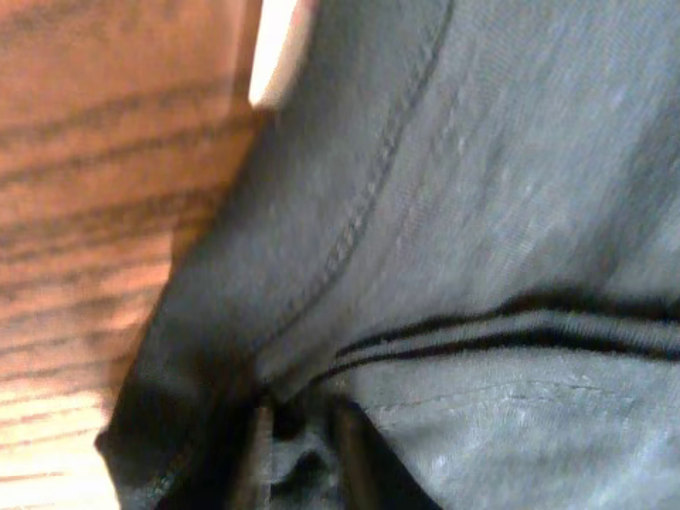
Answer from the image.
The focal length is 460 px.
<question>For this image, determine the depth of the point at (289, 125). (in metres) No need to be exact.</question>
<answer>The point at (289, 125) sits about 0.07 m away.</answer>
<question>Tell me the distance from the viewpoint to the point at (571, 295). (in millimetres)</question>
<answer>The camera is 113 mm from the point at (571, 295).</answer>
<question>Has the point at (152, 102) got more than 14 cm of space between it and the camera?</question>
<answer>No.</answer>
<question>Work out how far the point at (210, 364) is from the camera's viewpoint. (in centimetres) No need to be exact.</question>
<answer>It's roughly 9 cm from the lens.</answer>
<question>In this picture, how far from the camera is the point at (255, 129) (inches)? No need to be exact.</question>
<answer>The depth is 3 in.</answer>
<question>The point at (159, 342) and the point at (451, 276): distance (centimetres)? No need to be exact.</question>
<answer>I'd say 6 cm.</answer>
